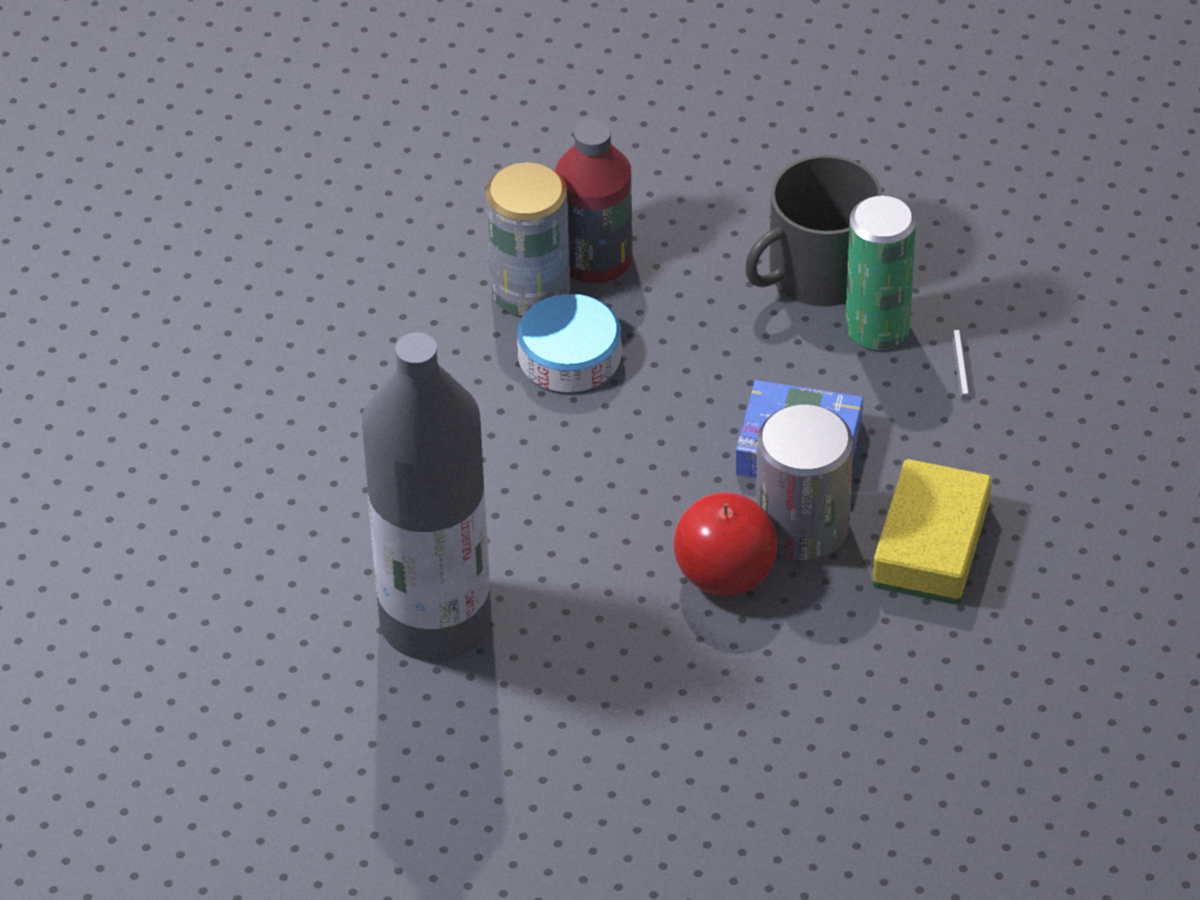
How far away does the sponge near <932, 531> sit from the point where this was shot, in feet? -> 11.0 ft
distance camera the bottle near <597, 204>
Report lengths in feet. -> 11.5 ft
Estimate how far from the lens the mug near <812, 228> is. Report lengths in feet. -> 11.8 ft
Distance of the can near <880, 272> from the lens, in feet? -> 11.3 ft
From where this photo was taken, how far away is the spot at <750, 504>, in feet? -> 10.9 ft
Please tell me the depth of the spot at <942, 593> as seen from the camera. Report lengths in feet. -> 10.9 ft
How far apart are the can near <880, 272> and the sponge near <932, 531> in real space, point to point, in feet? -> 0.8 ft
distance from camera to the spot at <222, 51>, in feet? -> 12.4 ft
